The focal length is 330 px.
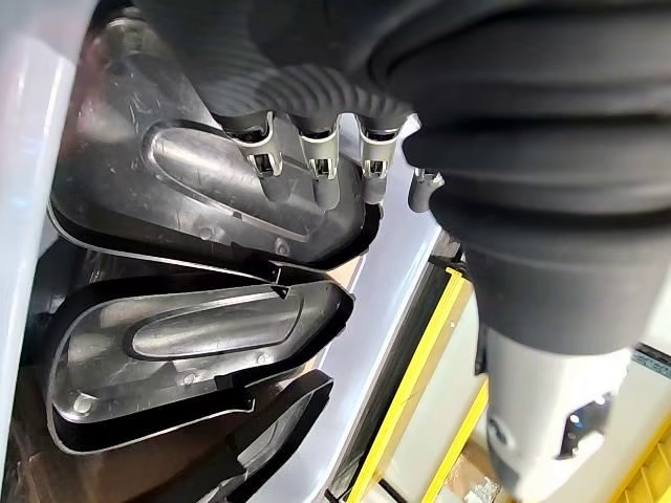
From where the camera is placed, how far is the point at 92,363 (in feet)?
0.728

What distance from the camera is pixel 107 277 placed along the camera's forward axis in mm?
205

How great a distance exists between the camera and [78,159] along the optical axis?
17.9 cm

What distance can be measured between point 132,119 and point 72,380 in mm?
172

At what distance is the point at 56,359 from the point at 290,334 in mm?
209

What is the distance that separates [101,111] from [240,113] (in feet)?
0.451

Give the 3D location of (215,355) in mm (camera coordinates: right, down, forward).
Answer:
(-115, 77, 297)

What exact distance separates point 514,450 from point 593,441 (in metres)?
0.015

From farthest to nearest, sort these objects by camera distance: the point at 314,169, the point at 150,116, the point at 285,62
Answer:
1. the point at 150,116
2. the point at 314,169
3. the point at 285,62

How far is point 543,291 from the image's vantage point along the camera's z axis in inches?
2.15

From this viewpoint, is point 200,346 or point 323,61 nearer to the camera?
point 323,61

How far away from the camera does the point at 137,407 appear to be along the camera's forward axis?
0.843 feet

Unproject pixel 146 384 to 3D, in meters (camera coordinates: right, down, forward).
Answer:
(-0.153, 0.089, 0.258)

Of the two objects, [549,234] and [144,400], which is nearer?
[549,234]

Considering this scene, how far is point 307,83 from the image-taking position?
8.0 cm

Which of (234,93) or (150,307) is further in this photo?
(150,307)

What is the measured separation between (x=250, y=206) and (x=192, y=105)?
0.263ft

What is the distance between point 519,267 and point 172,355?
277 millimetres

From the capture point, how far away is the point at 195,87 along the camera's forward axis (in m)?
0.088

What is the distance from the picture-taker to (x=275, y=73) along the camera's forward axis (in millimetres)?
77

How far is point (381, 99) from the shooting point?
0.083 metres

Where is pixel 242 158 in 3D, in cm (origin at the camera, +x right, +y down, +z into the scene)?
(-7.5, -8.4, 24.7)

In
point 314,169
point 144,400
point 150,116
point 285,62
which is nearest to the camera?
point 285,62
